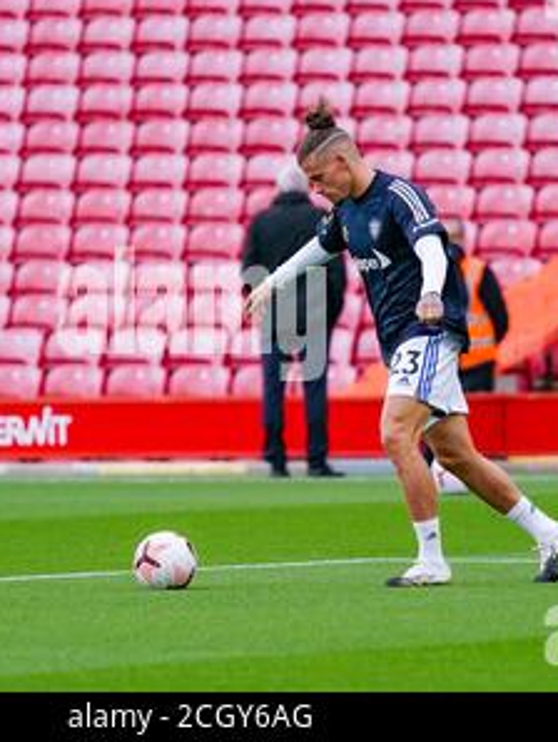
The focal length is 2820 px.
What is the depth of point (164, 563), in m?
12.219
